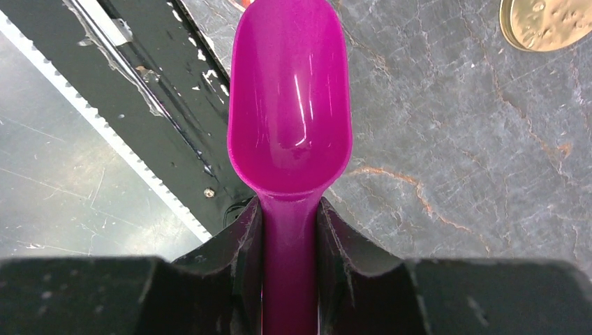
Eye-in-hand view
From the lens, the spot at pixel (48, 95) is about 260 mm away.
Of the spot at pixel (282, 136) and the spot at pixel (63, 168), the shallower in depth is the spot at pixel (282, 136).
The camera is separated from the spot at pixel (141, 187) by 315 mm.
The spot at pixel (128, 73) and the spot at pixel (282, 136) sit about 175 mm from each other.
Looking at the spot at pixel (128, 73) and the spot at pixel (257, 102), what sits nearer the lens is the spot at pixel (257, 102).
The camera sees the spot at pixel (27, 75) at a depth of 251 mm.
